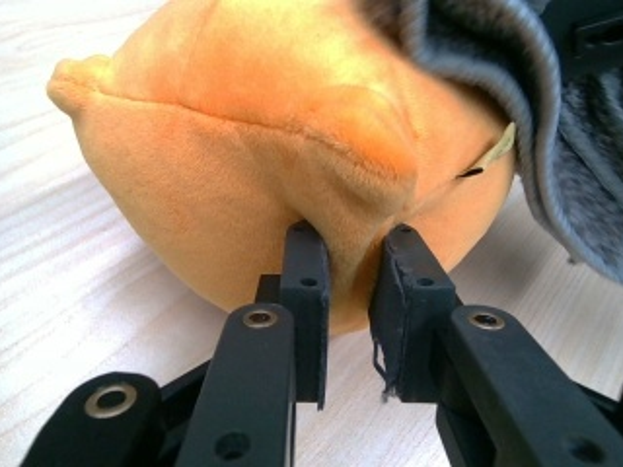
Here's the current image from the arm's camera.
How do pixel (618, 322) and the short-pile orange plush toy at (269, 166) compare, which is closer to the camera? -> the short-pile orange plush toy at (269, 166)
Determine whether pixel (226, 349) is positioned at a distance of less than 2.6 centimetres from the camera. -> no
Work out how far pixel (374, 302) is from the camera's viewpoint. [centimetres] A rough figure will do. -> about 10 centimetres
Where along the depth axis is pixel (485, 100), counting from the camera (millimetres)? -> about 124 millimetres
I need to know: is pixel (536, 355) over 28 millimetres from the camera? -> yes
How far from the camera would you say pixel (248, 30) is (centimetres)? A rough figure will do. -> about 11 centimetres
